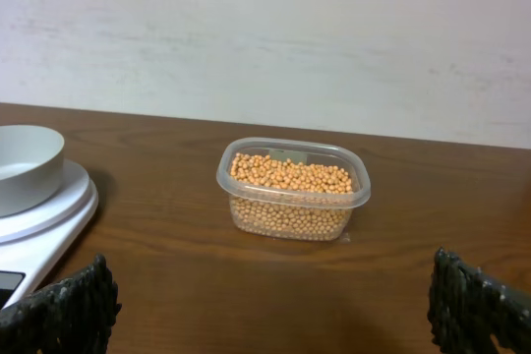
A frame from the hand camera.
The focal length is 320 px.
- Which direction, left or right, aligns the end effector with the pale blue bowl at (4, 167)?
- Left.
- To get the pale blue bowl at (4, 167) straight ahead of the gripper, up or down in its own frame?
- Down.
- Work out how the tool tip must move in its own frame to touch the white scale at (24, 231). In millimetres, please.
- Left by 218 mm, then down by 92 mm, then forward by 163 mm.
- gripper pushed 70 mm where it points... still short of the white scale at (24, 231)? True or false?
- True.
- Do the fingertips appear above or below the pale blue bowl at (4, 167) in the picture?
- Below.
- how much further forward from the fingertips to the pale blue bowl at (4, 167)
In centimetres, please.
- About 24.3 cm.
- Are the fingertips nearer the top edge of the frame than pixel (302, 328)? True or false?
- True.
